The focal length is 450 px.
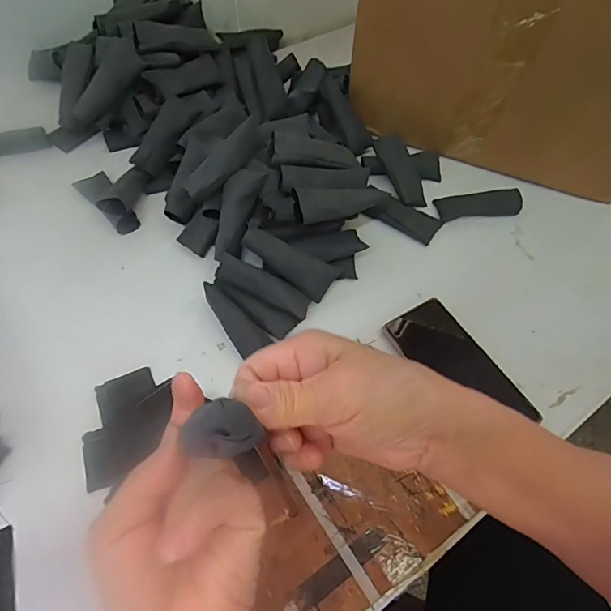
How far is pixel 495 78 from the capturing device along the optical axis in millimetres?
508

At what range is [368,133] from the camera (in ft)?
2.024

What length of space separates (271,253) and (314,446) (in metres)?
0.274

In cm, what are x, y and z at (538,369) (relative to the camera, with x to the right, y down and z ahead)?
(24.1, 6.7, 46.9)

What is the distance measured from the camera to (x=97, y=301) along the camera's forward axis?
50.0 centimetres

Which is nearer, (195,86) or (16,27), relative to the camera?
(195,86)

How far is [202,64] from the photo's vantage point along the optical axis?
593mm

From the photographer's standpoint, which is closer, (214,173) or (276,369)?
(276,369)

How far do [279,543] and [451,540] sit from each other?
5.60 inches

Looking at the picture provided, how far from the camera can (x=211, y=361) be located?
18.32 inches

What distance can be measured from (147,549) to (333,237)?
383mm

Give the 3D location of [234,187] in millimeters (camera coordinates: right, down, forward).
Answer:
(-77, -128, 492)

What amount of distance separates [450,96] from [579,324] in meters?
0.304

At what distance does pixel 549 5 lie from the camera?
0.441 meters

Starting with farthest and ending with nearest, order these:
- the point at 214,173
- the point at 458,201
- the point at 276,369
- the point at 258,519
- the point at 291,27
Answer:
the point at 291,27, the point at 458,201, the point at 214,173, the point at 276,369, the point at 258,519

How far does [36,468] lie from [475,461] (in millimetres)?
381

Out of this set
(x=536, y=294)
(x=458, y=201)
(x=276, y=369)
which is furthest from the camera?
(x=458, y=201)

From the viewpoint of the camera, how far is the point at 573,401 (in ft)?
1.489

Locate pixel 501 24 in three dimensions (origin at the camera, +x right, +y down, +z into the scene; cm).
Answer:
(20.0, -28.7, 46.2)

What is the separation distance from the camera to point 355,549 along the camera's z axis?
37.1 cm

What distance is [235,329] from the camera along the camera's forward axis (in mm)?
464

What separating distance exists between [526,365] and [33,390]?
0.494 meters

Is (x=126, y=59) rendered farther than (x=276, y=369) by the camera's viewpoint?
Yes
